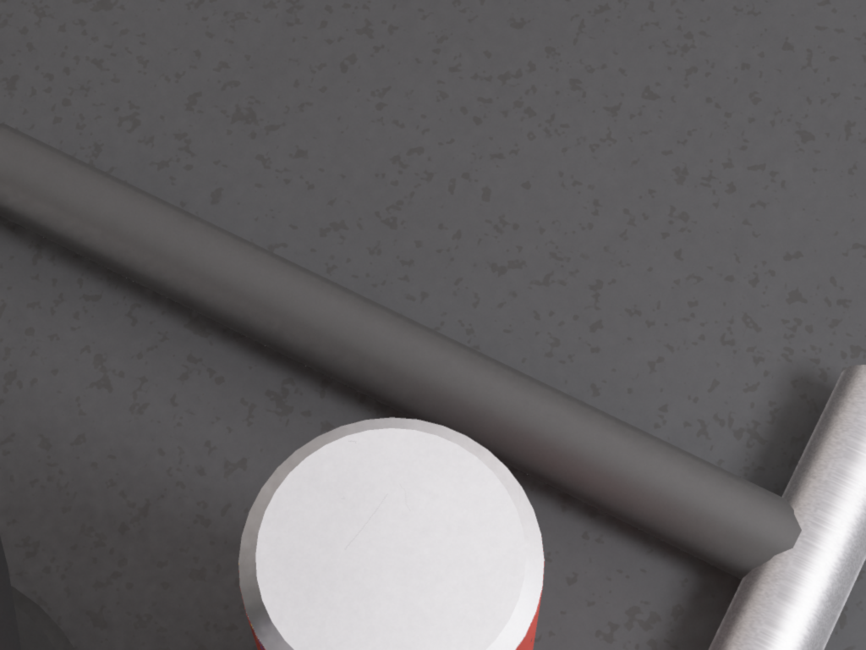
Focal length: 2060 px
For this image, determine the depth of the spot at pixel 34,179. 58.6 centimetres
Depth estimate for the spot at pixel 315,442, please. 45.4 centimetres
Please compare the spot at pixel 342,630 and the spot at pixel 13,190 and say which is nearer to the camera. The spot at pixel 342,630
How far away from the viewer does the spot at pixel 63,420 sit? 58.4 centimetres
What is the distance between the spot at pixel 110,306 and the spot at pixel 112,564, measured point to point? 7.8 centimetres
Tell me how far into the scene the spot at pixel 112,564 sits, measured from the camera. 56.7 centimetres
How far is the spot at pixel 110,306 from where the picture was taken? 59.8 centimetres
